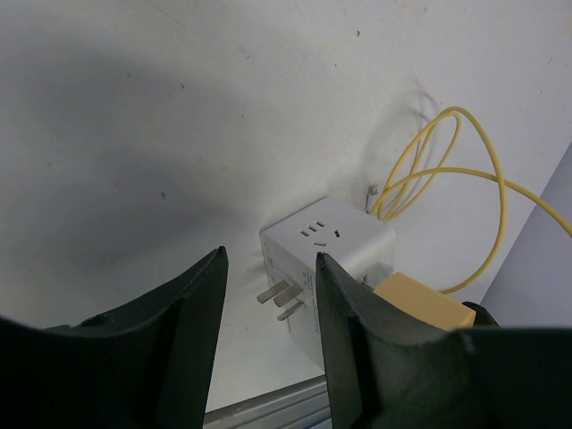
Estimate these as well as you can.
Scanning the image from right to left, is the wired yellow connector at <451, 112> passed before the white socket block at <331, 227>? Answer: yes
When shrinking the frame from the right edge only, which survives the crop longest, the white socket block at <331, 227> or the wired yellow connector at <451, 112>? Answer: the white socket block
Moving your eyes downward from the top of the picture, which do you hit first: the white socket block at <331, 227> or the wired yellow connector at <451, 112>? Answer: the wired yellow connector
